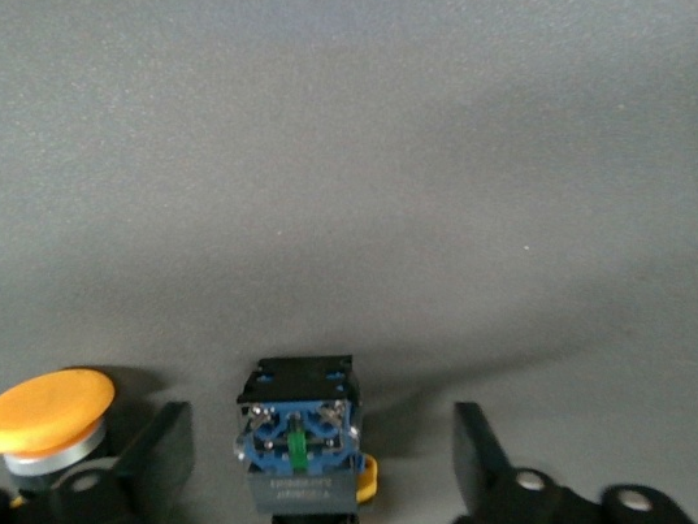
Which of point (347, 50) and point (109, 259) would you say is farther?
point (109, 259)

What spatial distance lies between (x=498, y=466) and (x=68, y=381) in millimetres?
138

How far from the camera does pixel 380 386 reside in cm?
17.3

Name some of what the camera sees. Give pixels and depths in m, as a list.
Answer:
- blocky yellow-capped button (300, 445): 0.148 m

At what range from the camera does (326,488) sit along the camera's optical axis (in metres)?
0.152

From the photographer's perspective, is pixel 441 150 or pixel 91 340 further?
pixel 91 340

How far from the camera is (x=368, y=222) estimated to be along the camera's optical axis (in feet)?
0.514

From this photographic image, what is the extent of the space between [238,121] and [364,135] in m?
0.038

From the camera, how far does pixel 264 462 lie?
15.0 centimetres

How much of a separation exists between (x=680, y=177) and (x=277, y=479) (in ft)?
0.492

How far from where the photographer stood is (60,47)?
147 mm

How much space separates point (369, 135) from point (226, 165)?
45 mm

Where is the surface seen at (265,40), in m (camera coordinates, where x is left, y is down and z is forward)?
(0.024, -0.064, 0.143)

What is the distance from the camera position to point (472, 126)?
0.483 ft

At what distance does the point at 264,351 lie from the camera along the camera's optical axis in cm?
17.1

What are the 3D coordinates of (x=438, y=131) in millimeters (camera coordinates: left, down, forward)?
(-27, -39, 148)

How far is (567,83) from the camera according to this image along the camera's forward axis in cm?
14.3

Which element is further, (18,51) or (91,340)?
(91,340)
